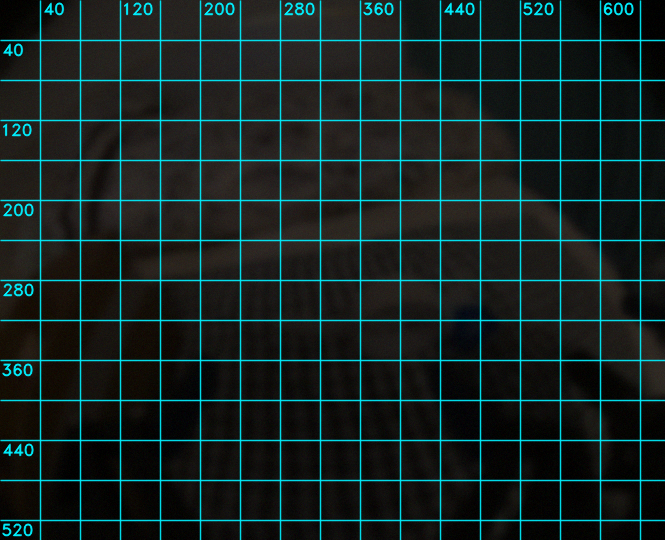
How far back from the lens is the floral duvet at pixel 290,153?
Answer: Close to 36.1 cm.
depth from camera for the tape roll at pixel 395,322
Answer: About 25.3 cm.
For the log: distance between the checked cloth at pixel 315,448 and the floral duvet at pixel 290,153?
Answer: 38.7 cm
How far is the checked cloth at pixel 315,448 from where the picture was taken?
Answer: It's 17.6 cm away.
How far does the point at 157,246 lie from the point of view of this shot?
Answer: Roughly 38.5 cm from the viewpoint.
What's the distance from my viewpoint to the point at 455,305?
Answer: Roughly 23.2 cm from the viewpoint.
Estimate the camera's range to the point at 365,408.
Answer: The camera is 19.6 cm from the point at 365,408.
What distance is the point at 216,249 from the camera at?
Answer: The depth is 39.5 cm.
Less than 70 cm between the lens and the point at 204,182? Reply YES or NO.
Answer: YES
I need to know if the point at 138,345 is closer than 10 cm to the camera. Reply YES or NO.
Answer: NO
